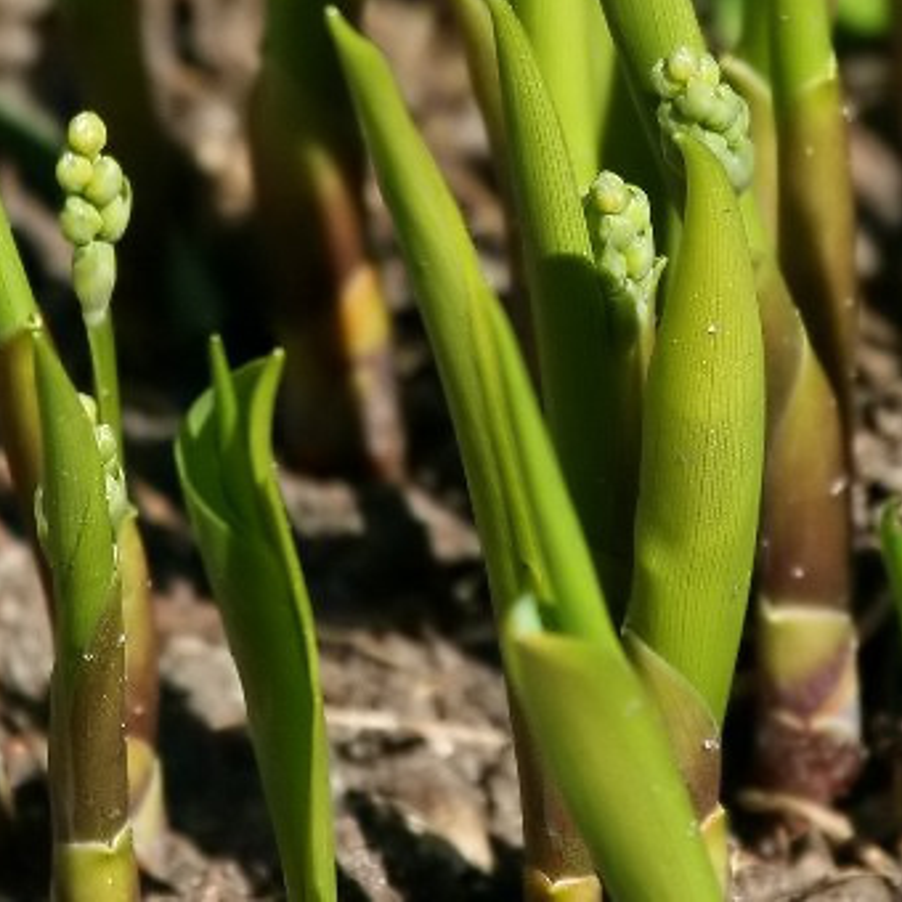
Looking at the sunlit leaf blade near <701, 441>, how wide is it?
1.2 cm

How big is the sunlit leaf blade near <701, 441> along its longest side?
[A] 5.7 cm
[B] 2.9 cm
[A] 5.7 cm

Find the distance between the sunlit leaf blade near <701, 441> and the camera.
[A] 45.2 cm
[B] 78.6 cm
[A] 45.2 cm

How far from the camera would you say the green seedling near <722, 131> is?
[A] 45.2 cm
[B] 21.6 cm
[A] 45.2 cm

